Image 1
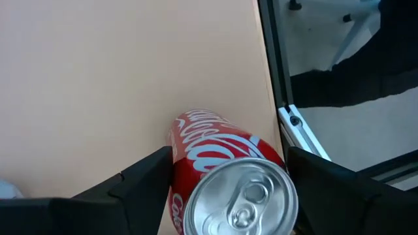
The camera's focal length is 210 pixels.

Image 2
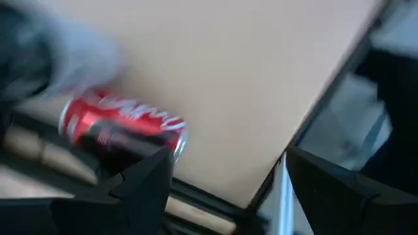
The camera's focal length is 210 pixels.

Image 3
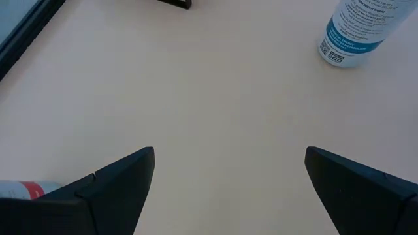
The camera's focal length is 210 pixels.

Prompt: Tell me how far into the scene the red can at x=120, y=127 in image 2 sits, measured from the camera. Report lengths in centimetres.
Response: The camera is 21.9 cm from the red can at x=120, y=127 in image 2.

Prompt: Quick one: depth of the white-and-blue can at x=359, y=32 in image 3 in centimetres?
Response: Roughly 19.3 cm.

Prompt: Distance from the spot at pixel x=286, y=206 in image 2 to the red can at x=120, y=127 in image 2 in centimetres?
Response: Straight line: 23.3 cm.

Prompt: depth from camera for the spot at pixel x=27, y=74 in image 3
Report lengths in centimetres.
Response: Maybe 28.4 cm.

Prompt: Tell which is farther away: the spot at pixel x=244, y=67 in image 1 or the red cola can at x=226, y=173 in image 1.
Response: The farther one is the spot at pixel x=244, y=67 in image 1.

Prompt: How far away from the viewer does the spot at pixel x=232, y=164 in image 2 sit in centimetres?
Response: 30.3 cm from the camera.

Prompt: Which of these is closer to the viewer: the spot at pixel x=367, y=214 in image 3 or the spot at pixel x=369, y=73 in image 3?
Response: The nearer one is the spot at pixel x=367, y=214 in image 3.

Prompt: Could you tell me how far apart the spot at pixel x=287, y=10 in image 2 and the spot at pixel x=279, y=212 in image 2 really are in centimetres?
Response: roughly 26.3 cm

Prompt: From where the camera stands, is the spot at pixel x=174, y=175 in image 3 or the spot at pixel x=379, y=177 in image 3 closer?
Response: The spot at pixel x=379, y=177 in image 3 is nearer.

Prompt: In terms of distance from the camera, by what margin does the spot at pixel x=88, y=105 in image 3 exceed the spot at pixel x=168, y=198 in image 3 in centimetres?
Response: Roughly 4.4 cm farther from the camera.

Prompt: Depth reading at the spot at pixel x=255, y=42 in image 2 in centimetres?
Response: The spot at pixel x=255, y=42 in image 2 sits about 26.8 cm away.

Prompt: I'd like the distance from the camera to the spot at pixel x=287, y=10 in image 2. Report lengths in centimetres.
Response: Close to 26.7 cm.

